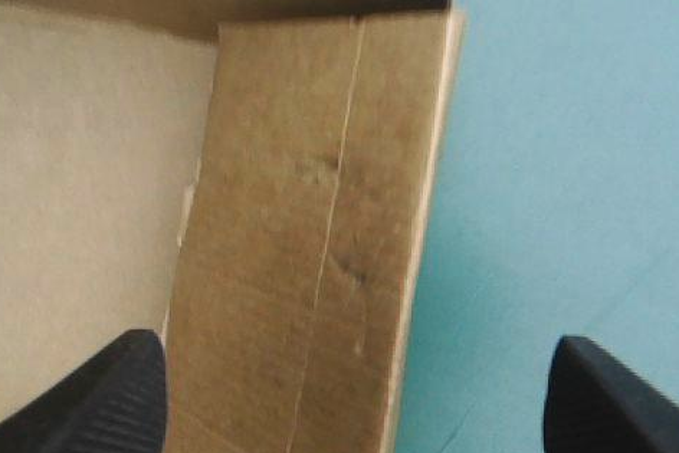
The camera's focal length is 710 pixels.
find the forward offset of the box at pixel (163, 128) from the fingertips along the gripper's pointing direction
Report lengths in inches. 6.8 inches
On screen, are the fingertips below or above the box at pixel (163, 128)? Below
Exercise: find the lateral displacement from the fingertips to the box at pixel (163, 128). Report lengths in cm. Left: 7.6 centimetres
